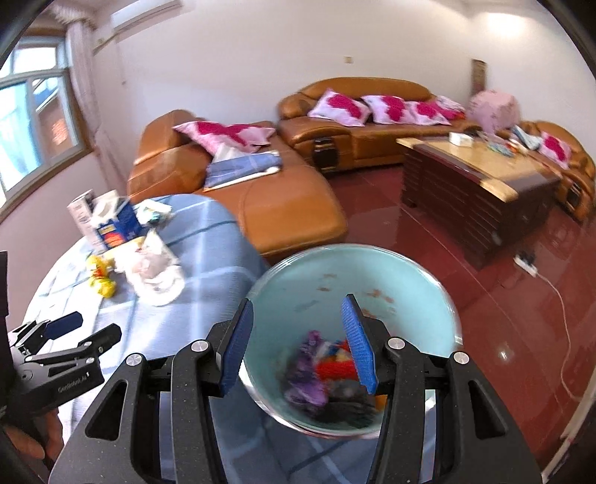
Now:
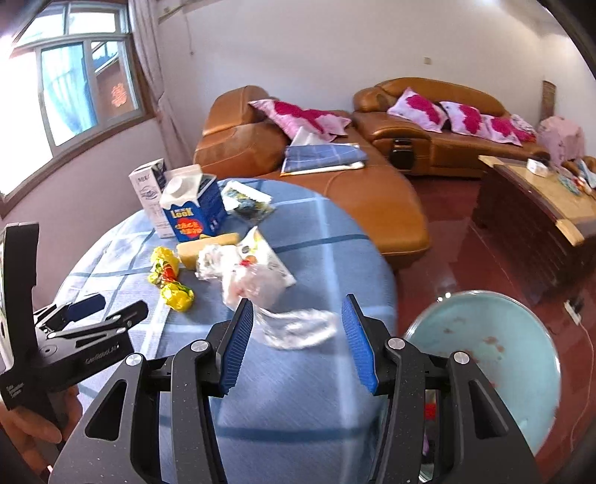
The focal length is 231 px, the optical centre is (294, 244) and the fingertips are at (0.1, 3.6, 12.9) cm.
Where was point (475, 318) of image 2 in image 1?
[349, 273]
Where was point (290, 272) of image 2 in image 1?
[176, 256]
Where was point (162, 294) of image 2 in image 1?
[95, 288]
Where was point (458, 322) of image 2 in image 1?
[329, 279]
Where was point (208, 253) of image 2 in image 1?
[120, 252]
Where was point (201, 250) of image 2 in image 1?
[117, 251]
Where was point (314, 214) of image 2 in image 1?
[199, 213]
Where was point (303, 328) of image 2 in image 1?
[173, 289]
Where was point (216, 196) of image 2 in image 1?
[131, 213]
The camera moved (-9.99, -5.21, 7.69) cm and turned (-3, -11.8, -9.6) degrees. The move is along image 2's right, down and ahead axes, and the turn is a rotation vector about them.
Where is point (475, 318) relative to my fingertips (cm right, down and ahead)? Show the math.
Same point in image 1: (349, 273)
Lens distortion: too large to triangulate
Depth ≈ 20.7 cm
Right of the camera ≈ 22.1 cm
Down from the camera ≈ 9.1 cm
From the fingertips = (right, down, depth) − fingertips = (22.1, 9.1, 20.7) − (0.1, 3.6, 12.9) = (22.0, 5.5, 7.8) cm
Between the fingers? no
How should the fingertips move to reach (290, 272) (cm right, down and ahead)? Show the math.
Same point in image 1: (176, 256)
Lens distortion: too large to triangulate
Depth ≈ 24.9 cm
Right of the camera = (x − centre x) × depth ÷ focal length = (290 − 294) × 24.9 ÷ 231 = -0.4 cm
Down from the camera = (y − centre y) × depth ÷ focal length = (272 − 244) × 24.9 ÷ 231 = 3.0 cm
From the fingertips = (right, down, depth) − fingertips = (-0.4, 3.0, 24.9) − (0.1, 3.6, 12.9) = (-0.5, -0.6, 12.0) cm
Between the fingers? no
